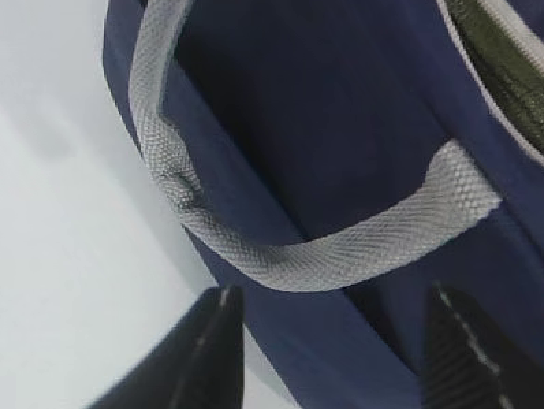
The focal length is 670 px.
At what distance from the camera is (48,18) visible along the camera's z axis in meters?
0.346

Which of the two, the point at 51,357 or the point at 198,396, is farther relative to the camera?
the point at 51,357

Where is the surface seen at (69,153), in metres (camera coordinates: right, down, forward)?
(-0.103, -0.026, 0.351)

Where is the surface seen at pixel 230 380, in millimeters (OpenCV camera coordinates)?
(-6, 27, 108)

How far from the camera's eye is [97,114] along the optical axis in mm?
356

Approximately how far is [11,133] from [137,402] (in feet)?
0.950

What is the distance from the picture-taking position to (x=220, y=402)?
10.2cm

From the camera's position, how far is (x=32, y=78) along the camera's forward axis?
34.7 cm

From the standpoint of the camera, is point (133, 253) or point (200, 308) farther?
point (133, 253)

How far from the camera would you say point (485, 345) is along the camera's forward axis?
0.307 ft

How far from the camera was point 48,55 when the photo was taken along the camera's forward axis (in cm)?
34.9

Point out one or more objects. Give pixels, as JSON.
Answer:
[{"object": "bag", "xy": [294, 96]}, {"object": "grey strap handle", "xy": [163, 147]}]

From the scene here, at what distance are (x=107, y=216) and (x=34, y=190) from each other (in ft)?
0.121

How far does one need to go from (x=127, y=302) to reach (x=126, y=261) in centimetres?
2.0

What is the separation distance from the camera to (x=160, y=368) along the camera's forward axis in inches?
3.59

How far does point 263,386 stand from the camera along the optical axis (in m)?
0.354

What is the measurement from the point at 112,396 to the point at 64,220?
28.0 centimetres
